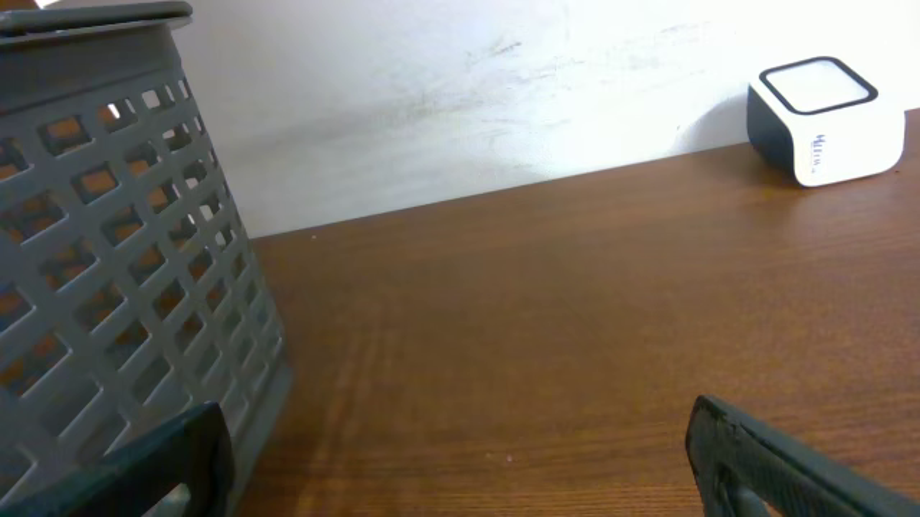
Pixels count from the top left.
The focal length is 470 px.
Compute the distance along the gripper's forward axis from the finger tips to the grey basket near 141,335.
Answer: approx. 129 millimetres
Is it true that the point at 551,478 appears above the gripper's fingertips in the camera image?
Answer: no
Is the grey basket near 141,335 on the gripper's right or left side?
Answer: left
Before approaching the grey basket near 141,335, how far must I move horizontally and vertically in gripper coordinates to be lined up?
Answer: 167 millimetres to the left / 70 millimetres down
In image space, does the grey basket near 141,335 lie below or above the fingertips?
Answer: above
